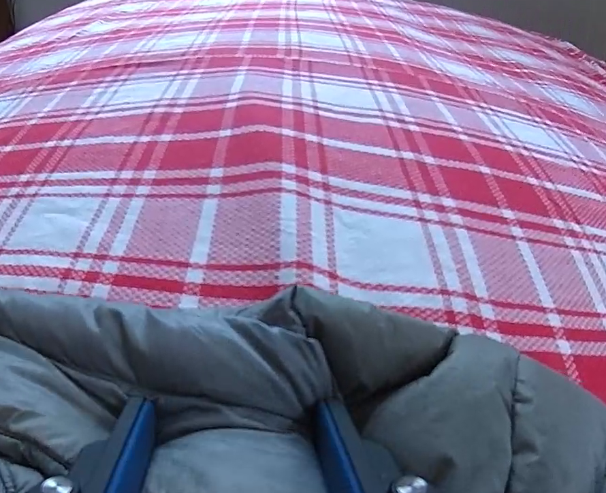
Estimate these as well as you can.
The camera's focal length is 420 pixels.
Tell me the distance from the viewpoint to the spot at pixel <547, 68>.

about 53.4 centimeters

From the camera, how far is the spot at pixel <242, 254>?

about 17.3 centimeters

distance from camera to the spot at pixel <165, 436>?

about 10.3 centimeters

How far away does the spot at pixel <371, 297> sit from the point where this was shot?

about 16.1 centimeters

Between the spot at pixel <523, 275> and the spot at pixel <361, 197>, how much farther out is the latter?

about 2.7 centimeters

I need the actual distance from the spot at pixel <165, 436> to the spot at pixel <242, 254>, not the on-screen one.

about 8.7 centimeters

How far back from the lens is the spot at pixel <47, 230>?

about 18.1 centimeters

